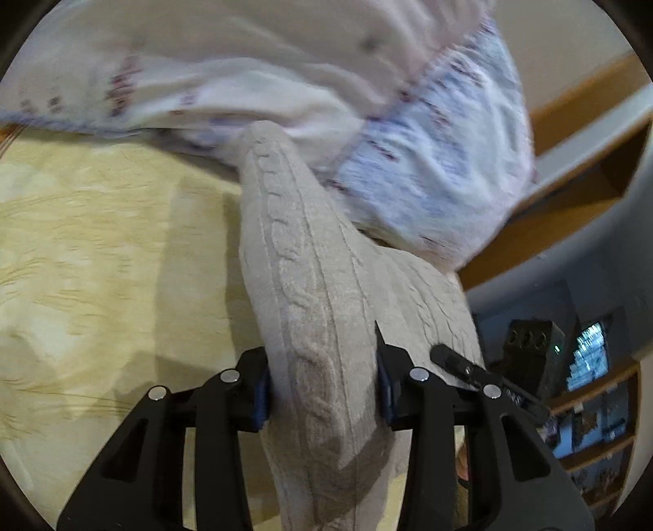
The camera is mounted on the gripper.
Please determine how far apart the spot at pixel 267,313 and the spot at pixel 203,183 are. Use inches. 5.4
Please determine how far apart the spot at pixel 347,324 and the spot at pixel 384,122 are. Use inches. 9.9
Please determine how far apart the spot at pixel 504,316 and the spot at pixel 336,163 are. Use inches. 158.4
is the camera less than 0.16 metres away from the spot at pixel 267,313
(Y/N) Y.
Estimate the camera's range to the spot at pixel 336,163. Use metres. 0.258
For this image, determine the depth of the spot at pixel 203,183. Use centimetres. 17.0
